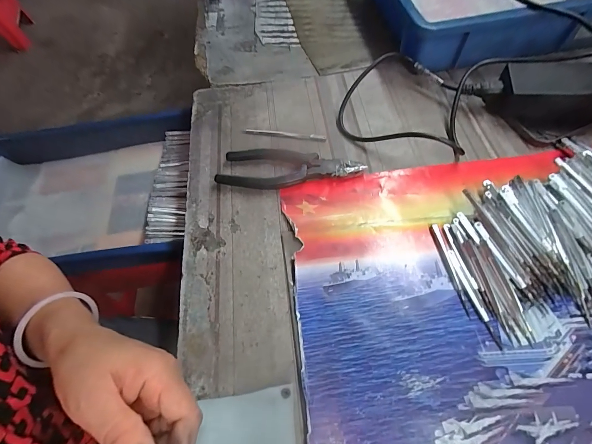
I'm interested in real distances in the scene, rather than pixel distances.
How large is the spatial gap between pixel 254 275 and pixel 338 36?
42.1cm

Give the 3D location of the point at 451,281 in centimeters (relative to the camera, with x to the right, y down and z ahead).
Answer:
(14.9, 5.7, 29.4)

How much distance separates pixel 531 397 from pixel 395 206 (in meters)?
0.20

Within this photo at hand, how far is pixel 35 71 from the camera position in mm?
1436

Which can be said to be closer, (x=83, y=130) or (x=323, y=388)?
(x=323, y=388)

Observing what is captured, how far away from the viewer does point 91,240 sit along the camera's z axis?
50.3cm

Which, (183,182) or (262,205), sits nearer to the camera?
(262,205)

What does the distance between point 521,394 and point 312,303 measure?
182 millimetres

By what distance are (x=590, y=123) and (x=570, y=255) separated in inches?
7.47

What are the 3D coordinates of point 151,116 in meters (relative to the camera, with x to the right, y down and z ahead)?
(-0.266, -0.194, 0.562)

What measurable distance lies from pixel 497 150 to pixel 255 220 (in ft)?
1.00

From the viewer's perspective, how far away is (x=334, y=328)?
0.916 feet

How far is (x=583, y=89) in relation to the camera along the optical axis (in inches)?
13.24

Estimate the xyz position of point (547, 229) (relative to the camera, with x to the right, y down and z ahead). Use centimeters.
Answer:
(23.6, 0.7, 28.7)

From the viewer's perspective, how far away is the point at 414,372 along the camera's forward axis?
260 millimetres

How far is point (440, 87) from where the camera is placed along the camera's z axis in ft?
1.33

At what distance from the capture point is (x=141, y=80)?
1315mm

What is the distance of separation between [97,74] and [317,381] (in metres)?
1.63

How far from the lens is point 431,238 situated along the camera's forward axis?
1.045 feet

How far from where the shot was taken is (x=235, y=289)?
30.0cm

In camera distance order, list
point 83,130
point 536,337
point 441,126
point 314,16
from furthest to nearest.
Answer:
point 83,130
point 314,16
point 441,126
point 536,337

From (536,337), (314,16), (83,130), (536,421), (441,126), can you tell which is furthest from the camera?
(83,130)

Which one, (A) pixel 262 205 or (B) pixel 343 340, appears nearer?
(B) pixel 343 340
